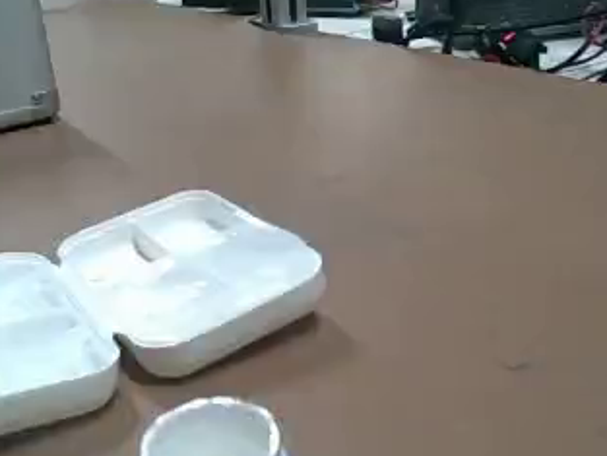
Is the spot at (511, 323) more in the foreground than the spot at (524, 76)?
a) No
b) Yes
b
Is the spot at (433, 16) more in the foreground than the spot at (404, 443)?
a) No
b) Yes
a
Is the spot at (159, 231) more in the foreground than the spot at (18, 96)?
a) No
b) Yes
b
The spot at (24, 165) is less than 300 millimetres from camera, true?
a) Yes
b) No
b
